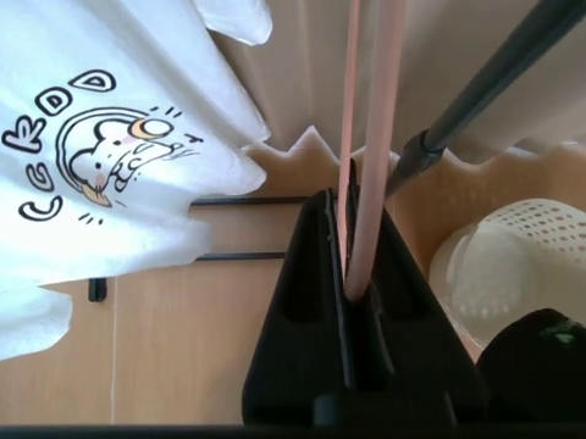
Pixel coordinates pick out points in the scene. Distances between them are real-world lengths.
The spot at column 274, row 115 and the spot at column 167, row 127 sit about 0.44 m from each other.
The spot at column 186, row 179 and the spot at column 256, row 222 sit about 0.60 m from each other.
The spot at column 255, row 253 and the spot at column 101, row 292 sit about 0.48 m from each other.
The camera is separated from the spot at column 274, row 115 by 0.86 m.
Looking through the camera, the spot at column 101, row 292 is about 1.23 m away.
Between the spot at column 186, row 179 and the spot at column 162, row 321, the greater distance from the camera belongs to the spot at column 162, row 321.
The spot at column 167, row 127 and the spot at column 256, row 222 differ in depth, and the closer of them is the spot at column 167, row 127.
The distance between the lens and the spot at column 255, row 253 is 1.21 m.
